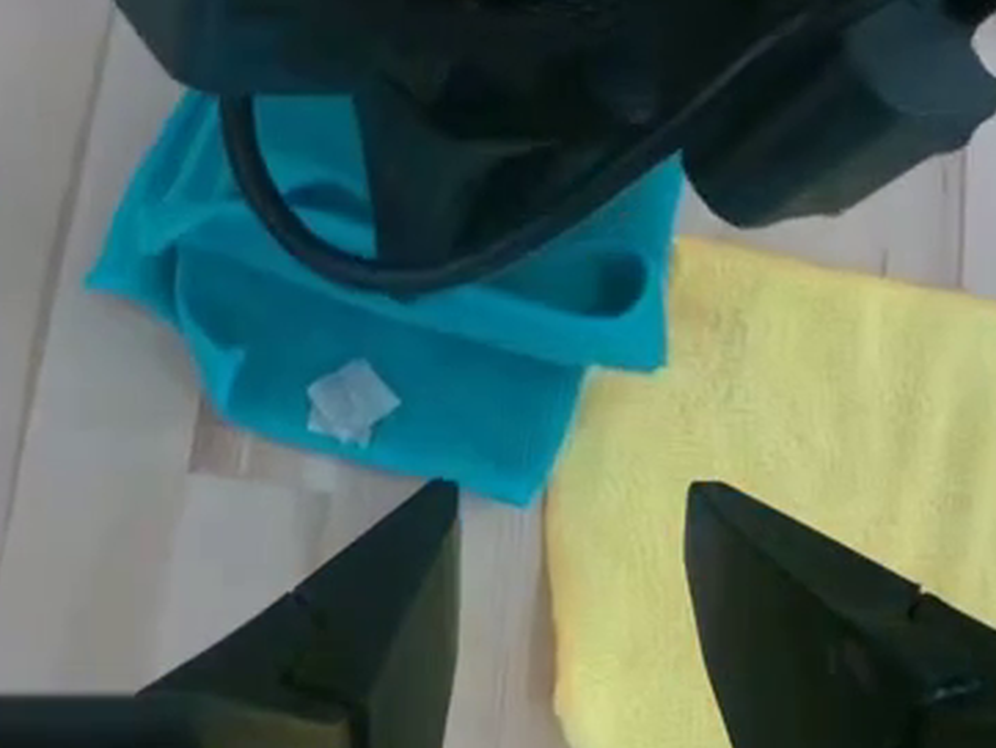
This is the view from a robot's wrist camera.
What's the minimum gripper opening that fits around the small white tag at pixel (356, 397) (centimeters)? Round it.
2 centimeters
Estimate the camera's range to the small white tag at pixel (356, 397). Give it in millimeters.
271 millimeters
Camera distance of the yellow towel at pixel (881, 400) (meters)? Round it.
0.37 meters
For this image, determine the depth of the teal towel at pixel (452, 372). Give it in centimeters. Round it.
28 centimeters
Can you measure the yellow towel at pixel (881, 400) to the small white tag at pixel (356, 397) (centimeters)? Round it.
22 centimeters
